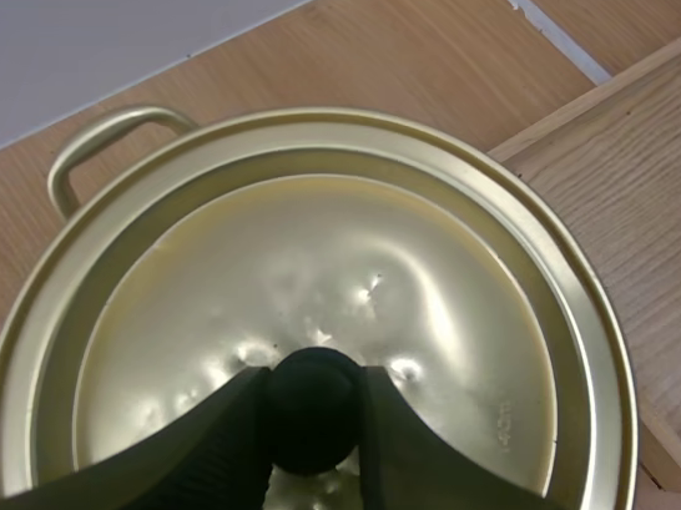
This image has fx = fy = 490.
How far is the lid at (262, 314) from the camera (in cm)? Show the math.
Real size ≈ 18.1 cm
Edge pixels: (22, 291), (624, 350)
Size in the image = √((624 − 22)² + (350 − 291)²) = 605 px
Distance = focal length × real size ÷ size in the image = 490 × 18.1 ÷ 605 = 14.7 cm
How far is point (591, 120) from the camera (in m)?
0.253
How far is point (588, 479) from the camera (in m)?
0.132
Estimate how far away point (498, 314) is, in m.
0.149
